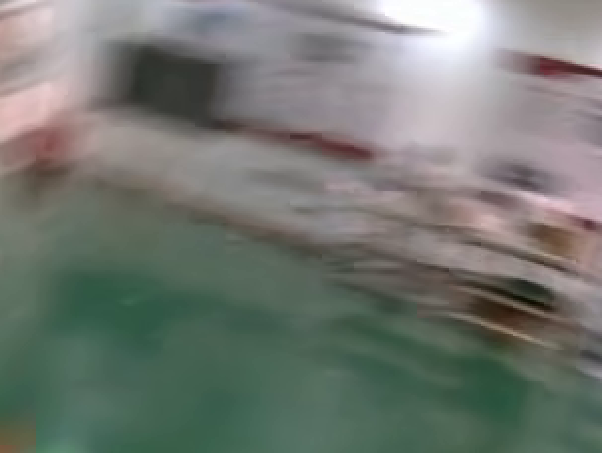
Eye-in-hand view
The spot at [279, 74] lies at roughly 615 cm from the camera.
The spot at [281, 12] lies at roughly 615 cm from the camera.
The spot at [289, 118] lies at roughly 613 cm from the camera.
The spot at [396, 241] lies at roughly 586 cm from the camera.
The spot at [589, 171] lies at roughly 560 cm from the camera.
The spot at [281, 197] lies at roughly 612 cm from the camera.
